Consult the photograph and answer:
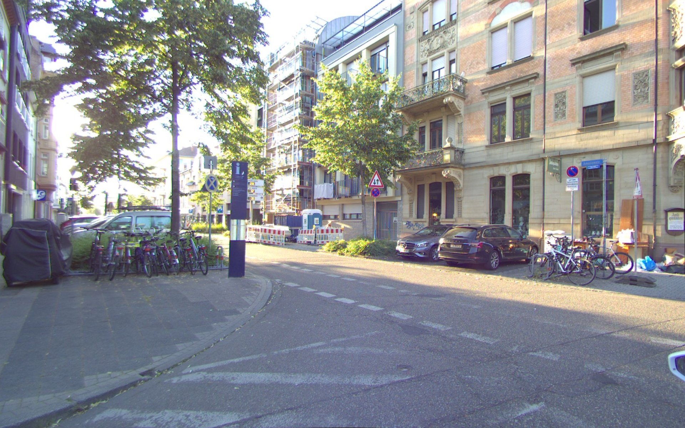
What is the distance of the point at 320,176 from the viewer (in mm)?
30739

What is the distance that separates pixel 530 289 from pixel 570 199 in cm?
929

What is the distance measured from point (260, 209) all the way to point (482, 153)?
23.5m

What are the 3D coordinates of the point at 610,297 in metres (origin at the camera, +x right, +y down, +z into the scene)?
(5.56, 1.64, 7.36)

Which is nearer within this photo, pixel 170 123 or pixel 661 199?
pixel 170 123

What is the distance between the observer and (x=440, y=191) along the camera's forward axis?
20704mm

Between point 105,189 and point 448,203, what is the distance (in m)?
30.3

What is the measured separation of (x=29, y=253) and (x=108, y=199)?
32.3 metres

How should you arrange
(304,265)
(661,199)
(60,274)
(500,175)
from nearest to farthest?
(60,274) → (304,265) → (661,199) → (500,175)

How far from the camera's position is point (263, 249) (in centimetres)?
1635

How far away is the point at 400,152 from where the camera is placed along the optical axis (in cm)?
1690

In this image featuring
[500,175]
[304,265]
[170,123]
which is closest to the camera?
[304,265]

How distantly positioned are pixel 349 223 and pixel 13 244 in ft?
71.9

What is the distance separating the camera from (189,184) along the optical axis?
63134 millimetres

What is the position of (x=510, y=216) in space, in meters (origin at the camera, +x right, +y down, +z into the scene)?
(8.78, 0.00, 18.64)

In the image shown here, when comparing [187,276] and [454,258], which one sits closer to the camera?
[187,276]

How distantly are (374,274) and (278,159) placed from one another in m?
27.3

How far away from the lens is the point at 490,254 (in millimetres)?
11806

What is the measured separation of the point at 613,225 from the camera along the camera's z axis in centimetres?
1393

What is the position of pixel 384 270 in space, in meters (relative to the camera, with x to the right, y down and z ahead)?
(1.16, 1.54, 10.45)

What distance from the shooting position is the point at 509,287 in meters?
8.17

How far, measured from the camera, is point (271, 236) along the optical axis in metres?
22.0

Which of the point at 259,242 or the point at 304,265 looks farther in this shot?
the point at 259,242
